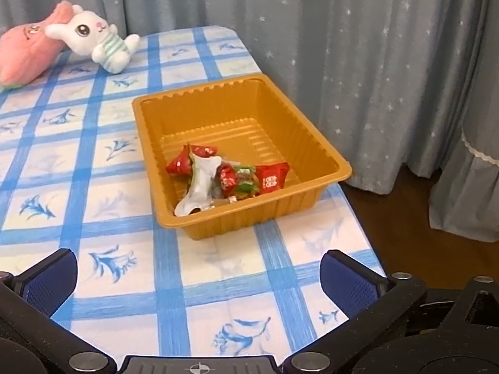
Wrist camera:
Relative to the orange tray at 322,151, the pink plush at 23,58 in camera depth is farther.
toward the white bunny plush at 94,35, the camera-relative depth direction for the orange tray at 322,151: farther
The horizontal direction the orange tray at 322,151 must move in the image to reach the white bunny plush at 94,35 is left.
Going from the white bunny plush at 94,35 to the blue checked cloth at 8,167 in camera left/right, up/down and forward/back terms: 9.7 cm left, 26.5 cm down and 15.9 cm back.
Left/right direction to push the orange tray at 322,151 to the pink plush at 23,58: left.
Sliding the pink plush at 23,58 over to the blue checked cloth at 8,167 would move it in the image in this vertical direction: down.
